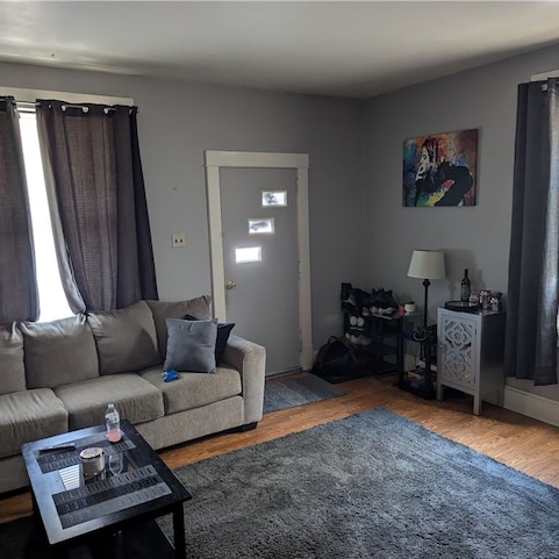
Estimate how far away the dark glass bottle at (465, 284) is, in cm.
396.9
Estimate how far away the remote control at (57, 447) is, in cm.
242.8
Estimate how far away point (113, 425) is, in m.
2.572
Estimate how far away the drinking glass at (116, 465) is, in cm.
223.8
